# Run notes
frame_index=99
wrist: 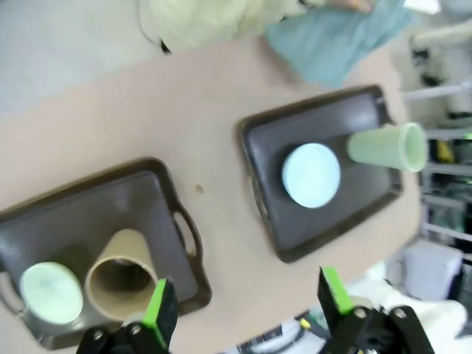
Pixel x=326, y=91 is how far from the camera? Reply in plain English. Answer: I'd estimate 21.6 inches.
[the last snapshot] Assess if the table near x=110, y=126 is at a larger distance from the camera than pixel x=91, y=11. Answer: Nope.
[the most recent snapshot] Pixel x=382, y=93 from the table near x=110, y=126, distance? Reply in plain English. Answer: It's about 23.0 inches.
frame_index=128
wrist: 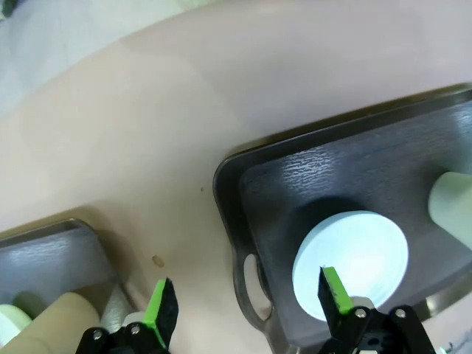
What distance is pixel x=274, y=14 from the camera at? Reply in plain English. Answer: 8.7 inches or so.
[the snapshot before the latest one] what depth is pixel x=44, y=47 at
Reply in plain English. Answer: Depth: 37.7 inches.
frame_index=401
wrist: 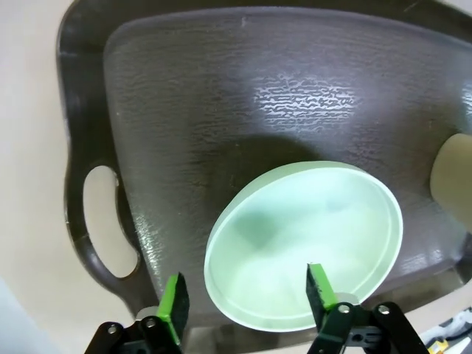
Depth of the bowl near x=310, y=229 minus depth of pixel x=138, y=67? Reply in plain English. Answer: Estimated 1.3 inches.
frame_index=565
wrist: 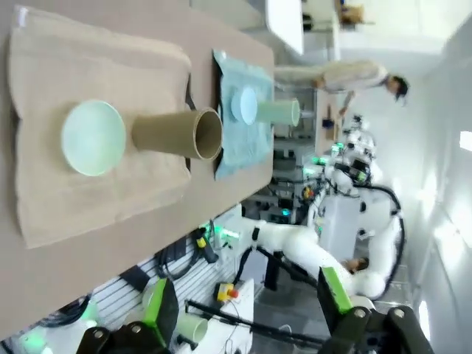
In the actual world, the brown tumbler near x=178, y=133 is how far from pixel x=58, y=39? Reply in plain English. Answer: Looks like 10.6 inches.
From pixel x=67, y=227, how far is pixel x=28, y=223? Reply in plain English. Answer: Best guess: 3.3 inches.
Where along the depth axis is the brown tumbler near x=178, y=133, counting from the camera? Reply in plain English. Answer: Somewhere near 17.6 inches.
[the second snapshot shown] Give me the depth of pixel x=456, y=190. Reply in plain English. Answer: Somewhere near 7.9 inches.
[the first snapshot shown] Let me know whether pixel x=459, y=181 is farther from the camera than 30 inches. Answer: Yep.
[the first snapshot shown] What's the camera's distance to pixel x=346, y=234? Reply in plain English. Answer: 23.5 inches or so.
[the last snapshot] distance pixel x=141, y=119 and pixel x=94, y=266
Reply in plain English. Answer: That's roughly 12.4 inches.
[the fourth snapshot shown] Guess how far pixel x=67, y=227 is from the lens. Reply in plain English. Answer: Close to 16.2 inches.
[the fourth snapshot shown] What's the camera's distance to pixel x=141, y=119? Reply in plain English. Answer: It's 20.2 inches away.
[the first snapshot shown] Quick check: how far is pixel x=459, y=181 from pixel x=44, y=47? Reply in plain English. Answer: Roughly 105.1 inches.
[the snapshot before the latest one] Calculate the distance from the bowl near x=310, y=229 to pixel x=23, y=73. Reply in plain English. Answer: Just about 8.3 inches.
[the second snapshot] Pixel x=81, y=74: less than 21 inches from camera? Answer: Yep.
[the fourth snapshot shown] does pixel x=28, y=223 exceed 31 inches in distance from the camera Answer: Nope.
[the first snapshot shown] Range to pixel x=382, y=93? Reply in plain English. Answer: Depth: 21.4 inches.
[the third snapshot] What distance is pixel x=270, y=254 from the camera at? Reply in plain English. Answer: 6.7 inches.
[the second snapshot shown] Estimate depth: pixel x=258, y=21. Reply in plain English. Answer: 8.7 inches, roughly.
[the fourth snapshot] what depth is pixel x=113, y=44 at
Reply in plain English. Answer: Around 17.2 inches.
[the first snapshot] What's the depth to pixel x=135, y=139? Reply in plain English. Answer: I'd estimate 16.3 inches.
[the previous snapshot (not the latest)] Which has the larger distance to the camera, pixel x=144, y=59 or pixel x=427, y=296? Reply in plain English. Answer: I'd go with pixel x=427, y=296.
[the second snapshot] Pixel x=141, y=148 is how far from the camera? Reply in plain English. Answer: Close to 9.4 inches.
